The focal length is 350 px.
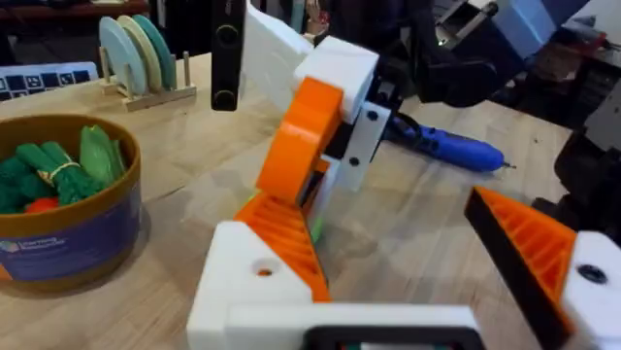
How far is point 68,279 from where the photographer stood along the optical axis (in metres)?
0.28

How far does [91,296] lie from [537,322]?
1.042 ft

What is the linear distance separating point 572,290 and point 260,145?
0.46m

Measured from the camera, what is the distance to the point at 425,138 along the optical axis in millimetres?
570

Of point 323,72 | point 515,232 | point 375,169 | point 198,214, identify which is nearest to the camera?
point 515,232

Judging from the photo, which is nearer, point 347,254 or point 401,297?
point 401,297

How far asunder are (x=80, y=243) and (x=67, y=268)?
0.092 feet

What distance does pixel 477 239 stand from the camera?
0.44 m

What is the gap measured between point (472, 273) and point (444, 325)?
354mm

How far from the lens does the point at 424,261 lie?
15.58 inches

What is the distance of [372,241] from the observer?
1.330 feet

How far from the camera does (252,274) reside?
4.15 inches

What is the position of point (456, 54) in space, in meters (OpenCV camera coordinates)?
(0.135, -0.112, 0.320)

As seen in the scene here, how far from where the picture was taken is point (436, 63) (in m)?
0.31

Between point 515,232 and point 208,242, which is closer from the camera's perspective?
point 515,232

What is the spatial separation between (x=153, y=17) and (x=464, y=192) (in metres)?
2.75

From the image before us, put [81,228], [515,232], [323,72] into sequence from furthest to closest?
[81,228] → [323,72] → [515,232]

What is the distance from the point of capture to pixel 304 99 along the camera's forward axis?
148 mm

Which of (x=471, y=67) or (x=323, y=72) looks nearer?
(x=323, y=72)

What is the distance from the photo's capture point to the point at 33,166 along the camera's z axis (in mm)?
291

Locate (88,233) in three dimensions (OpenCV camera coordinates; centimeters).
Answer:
(-16.1, 4.0, 25.9)

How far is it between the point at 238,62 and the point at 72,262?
0.683 feet

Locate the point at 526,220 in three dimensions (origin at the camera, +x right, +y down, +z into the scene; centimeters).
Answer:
(8.4, 1.6, 13.6)
